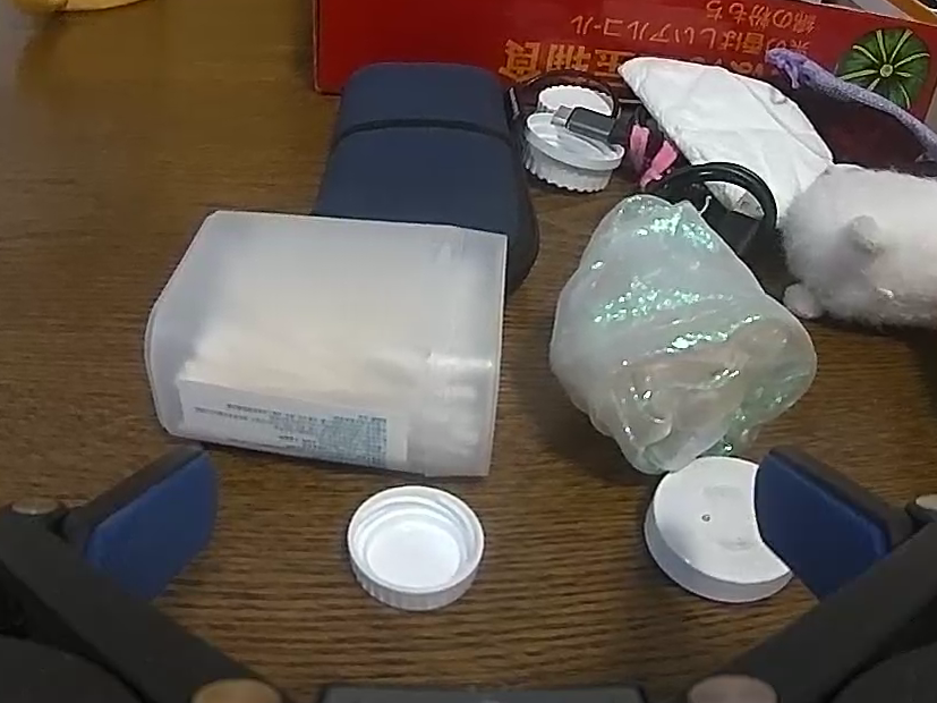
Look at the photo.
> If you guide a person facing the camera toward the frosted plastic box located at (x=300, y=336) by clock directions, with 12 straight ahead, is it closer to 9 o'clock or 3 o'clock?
3 o'clock
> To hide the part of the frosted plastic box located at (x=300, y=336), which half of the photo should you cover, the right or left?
left
